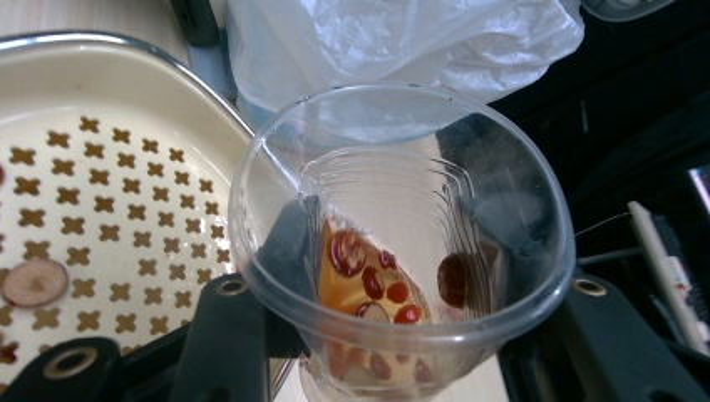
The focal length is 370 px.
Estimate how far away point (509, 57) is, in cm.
24.3
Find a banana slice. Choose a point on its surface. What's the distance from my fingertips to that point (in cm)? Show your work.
Where the fingertips would meet: pixel (383, 222), depth ≈ 11.2 cm
Banana slice: pixel (36, 283), depth ≈ 11.3 cm
Ahead = object depth - fingertip depth = 11.3 - 11.2 = 0.1 cm
Right of the fingertips ≈ -10.9 cm
Down from the fingertips ≈ 2.0 cm
Distance = √(ahead² + right² + down²) = √(0.1² + (-10.9)² + 2.0²) = 11.1 cm
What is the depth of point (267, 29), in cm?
23.0
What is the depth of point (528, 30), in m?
0.22
